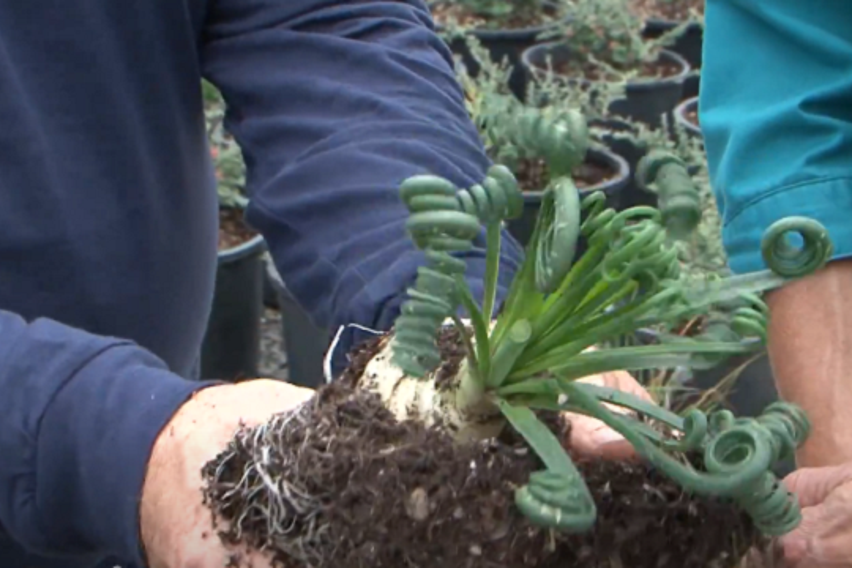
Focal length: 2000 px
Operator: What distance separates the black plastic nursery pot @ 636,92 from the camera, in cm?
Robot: roughly 347.0 centimeters
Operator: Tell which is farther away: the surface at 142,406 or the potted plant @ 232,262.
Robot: the potted plant @ 232,262
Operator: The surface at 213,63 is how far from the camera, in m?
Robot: roughly 1.566 meters
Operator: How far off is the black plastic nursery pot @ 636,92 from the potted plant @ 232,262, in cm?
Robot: roughly 105.9 centimeters
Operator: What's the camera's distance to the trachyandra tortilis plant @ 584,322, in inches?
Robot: roughly 47.1 inches
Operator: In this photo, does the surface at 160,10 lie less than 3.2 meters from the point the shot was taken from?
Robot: yes
